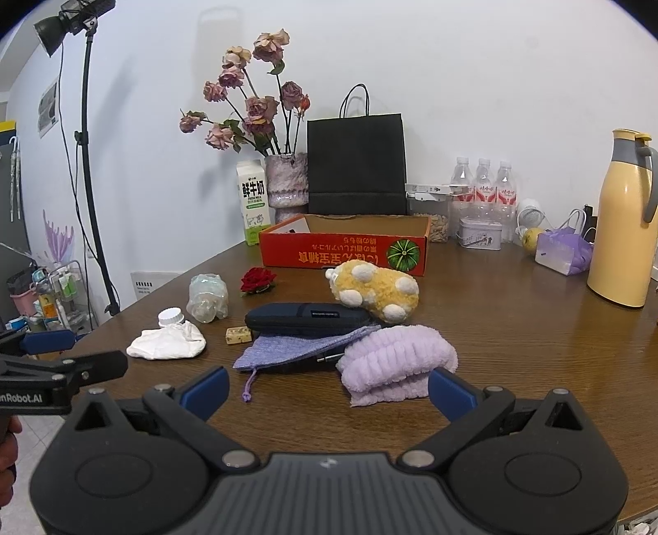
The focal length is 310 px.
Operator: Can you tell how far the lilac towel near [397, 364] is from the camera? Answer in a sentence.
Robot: The camera sees the lilac towel near [397, 364] at a depth of 23.5 cm.
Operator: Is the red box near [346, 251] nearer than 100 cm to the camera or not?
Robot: Yep.
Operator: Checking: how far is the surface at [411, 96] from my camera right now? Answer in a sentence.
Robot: The surface at [411, 96] sits 69.0 cm from the camera.
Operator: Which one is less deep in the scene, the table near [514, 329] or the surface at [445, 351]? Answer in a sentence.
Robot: Of the two, the table near [514, 329] and the surface at [445, 351], the one nearest the camera is the surface at [445, 351].
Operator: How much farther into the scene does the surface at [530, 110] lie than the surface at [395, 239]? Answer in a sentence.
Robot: The surface at [530, 110] is farther from the camera than the surface at [395, 239] by 8.4 cm.
